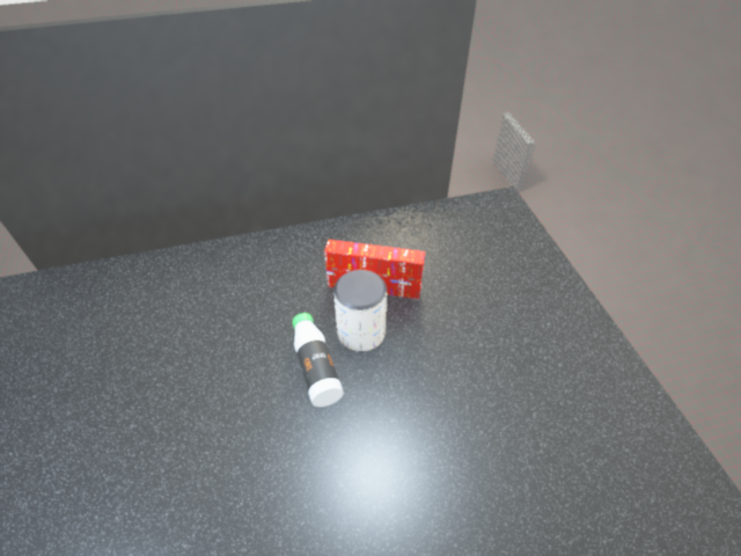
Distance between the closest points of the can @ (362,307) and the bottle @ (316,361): 0.024 m
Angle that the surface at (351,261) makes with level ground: 89°
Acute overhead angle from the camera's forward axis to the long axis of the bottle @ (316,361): 20°
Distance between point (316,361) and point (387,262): 0.191 m
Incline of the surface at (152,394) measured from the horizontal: 0°
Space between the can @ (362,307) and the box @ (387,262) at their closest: 0.046 m
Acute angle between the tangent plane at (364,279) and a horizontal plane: 0°
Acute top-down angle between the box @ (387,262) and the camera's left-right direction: 10°
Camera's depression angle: 48°
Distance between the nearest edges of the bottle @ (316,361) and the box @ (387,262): 0.083 m
